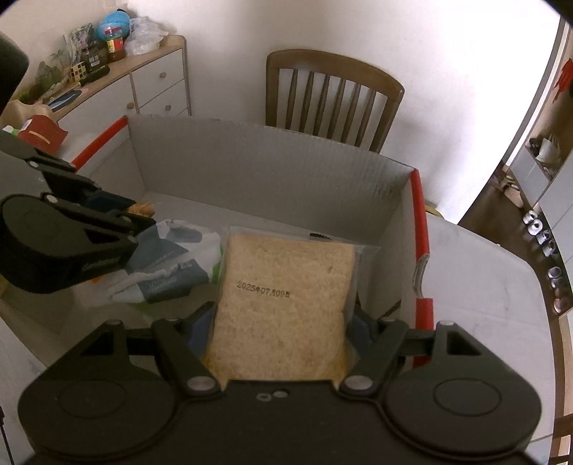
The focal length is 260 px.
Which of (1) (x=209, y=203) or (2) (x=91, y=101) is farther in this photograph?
(2) (x=91, y=101)

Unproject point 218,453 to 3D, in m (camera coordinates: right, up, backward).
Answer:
(-0.011, -0.037, -0.036)

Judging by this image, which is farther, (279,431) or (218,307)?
(218,307)

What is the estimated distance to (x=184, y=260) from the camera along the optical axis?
0.506ft

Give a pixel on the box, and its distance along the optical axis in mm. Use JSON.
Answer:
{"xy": [269, 171], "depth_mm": 229}

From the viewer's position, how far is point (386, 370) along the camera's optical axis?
0.06m

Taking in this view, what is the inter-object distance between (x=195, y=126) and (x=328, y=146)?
11.5 centimetres

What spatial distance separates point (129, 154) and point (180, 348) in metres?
0.25

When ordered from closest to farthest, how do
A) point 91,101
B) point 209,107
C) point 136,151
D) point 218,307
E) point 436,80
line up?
point 218,307 → point 136,151 → point 91,101 → point 436,80 → point 209,107

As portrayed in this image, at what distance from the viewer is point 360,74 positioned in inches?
26.98

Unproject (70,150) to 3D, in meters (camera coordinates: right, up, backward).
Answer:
(-0.380, 0.170, -0.349)

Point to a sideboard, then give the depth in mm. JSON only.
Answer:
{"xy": [158, 82], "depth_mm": 706}

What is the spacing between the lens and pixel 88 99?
1.535 ft

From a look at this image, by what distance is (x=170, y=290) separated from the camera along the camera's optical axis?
148 millimetres

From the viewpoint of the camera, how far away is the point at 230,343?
117 mm

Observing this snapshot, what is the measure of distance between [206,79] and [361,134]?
625mm

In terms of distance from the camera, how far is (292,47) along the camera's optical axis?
27.72 inches

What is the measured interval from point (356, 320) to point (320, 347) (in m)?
0.02

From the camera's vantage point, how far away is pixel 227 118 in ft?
3.24
